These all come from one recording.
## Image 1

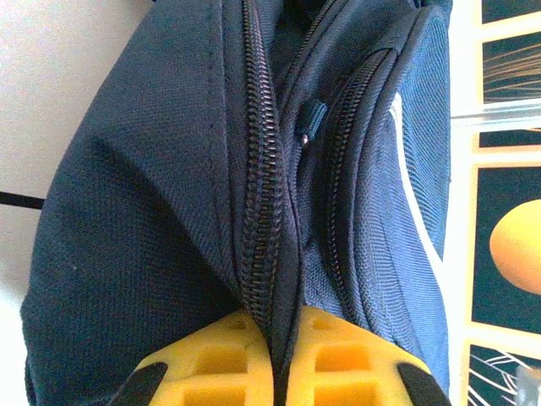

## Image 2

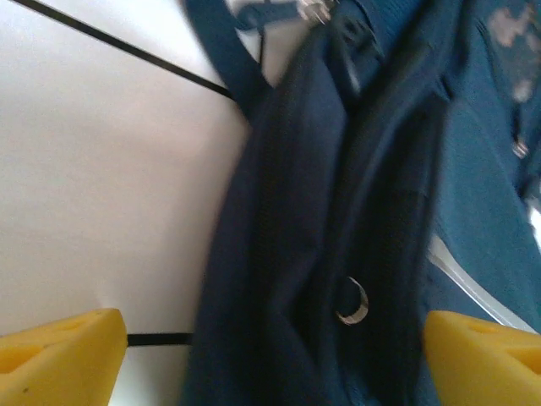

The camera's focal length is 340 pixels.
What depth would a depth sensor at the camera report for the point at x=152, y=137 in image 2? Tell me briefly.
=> That's 12.2 centimetres.
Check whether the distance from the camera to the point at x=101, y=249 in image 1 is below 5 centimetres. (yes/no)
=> no
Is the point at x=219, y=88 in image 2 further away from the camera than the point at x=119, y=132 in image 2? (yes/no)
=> yes
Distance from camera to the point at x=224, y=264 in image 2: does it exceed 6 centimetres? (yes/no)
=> yes
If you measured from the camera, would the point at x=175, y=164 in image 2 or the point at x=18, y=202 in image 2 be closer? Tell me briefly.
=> The point at x=18, y=202 in image 2, I think.
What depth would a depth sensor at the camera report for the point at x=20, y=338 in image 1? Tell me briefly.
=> Approximately 11.1 centimetres.
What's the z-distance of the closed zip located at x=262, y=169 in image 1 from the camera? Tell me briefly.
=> Around 7.3 centimetres.
